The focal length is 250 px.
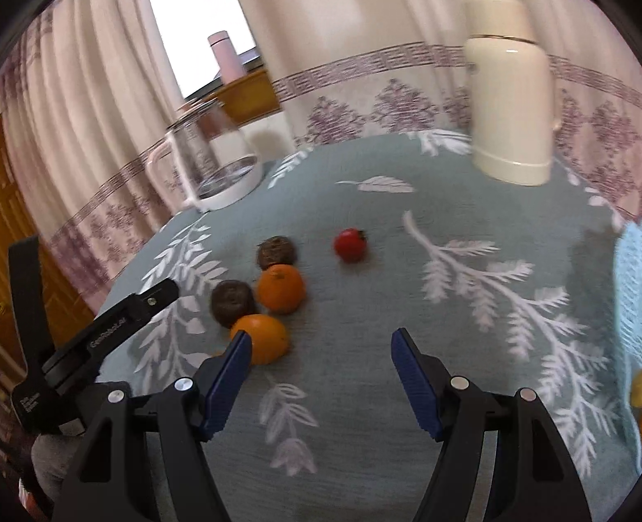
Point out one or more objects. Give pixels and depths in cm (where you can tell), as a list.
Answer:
- small red tomato [351,244]: 21.2 cm
- worktop [468,325]: 14.2 cm
- cream flask [509,107]: 18.4 cm
- pale blue lace-patterned basket [636,292]

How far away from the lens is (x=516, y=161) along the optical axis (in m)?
0.219

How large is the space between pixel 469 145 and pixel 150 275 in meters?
0.546

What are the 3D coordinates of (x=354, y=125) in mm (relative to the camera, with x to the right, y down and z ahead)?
(73, -295, 492)

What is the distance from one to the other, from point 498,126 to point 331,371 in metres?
0.311

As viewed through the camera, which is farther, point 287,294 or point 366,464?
point 287,294

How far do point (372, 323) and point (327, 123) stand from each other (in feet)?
1.529

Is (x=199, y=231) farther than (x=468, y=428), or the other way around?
(x=199, y=231)

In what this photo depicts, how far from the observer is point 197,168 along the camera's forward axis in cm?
39.4

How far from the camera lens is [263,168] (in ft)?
1.533

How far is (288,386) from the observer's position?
15.3cm

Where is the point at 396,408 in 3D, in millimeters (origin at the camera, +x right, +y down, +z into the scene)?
(43, 84, 122)

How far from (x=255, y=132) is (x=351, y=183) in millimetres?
396

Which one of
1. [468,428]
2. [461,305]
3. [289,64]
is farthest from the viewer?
[289,64]

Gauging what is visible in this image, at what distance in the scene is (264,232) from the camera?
306 millimetres

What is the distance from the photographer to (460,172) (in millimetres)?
279

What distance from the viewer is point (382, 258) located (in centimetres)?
21.2

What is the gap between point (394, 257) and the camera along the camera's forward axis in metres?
0.209
